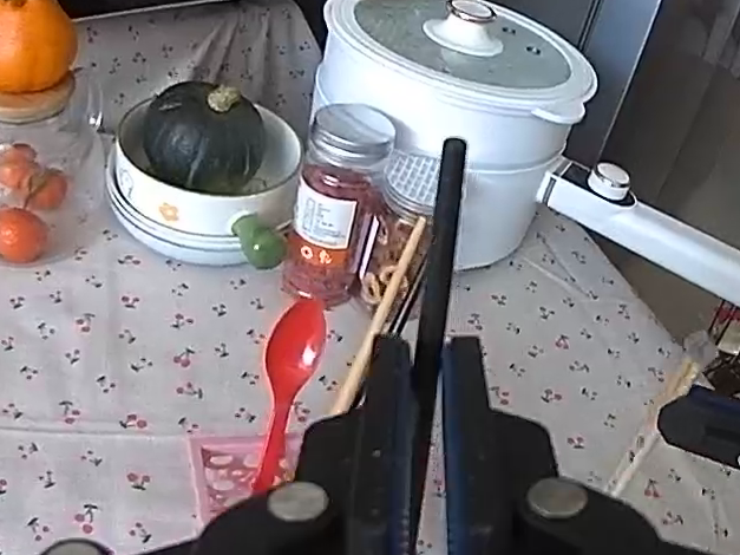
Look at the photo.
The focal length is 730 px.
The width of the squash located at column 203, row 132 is 3.9 inches.
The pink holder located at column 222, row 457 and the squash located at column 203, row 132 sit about 10.9 inches from each other.
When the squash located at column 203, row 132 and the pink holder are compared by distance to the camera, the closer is the pink holder.
